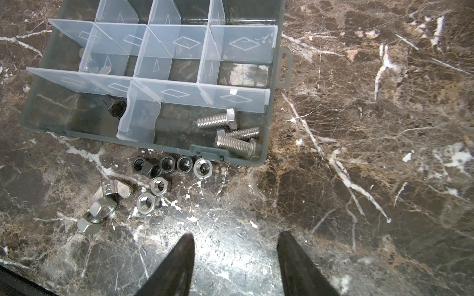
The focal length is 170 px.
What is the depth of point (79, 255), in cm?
21.1
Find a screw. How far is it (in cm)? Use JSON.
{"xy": [224, 119], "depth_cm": 19.5}
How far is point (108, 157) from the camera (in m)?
0.230
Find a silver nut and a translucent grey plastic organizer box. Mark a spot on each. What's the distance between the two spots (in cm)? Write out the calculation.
Silver nut: at (104, 206), depth ≈ 19.7 cm
Translucent grey plastic organizer box: at (188, 57), depth ≈ 23.3 cm
Difference across the image ≈ 20.3 cm
Depth difference = 23.3 − 19.7 = 3.6 cm
Distance = √(difference across the image² + depth difference²) = √(20.3² + 3.6²) = 20.6 cm
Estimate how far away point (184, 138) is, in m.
0.218
